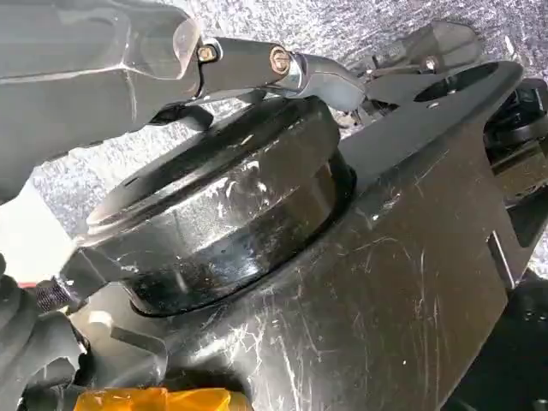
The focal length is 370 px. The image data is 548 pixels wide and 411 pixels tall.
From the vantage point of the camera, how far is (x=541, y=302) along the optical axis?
442 mm

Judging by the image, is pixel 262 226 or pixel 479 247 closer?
pixel 262 226

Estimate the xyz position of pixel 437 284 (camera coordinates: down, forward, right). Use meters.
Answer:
(0.044, 0.205, 0.089)

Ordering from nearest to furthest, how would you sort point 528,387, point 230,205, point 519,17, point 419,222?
point 230,205 < point 419,222 < point 528,387 < point 519,17

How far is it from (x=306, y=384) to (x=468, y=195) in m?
0.150

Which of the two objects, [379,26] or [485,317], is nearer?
[485,317]

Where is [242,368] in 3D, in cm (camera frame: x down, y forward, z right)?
(6.6, 14.8, -1.3)

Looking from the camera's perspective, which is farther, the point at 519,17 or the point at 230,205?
the point at 519,17

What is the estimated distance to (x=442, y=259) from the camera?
0.209 meters

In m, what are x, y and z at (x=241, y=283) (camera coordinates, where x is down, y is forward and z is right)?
(0.034, 0.157, -0.014)

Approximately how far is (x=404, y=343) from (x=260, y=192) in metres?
0.113

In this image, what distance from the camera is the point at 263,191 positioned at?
0.148 metres

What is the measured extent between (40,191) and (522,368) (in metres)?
1.825

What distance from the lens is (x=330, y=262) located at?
0.163 m

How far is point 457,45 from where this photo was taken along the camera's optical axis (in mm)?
874

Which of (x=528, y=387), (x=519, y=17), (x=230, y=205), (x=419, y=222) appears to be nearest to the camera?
(x=230, y=205)

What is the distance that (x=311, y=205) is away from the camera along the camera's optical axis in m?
0.166

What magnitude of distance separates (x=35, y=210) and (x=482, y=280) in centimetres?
178.6

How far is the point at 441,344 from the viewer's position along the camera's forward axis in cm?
20.7

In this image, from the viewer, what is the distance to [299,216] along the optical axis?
0.162 meters

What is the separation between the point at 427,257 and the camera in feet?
0.659

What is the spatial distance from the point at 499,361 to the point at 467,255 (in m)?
0.239

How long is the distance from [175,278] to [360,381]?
100 mm
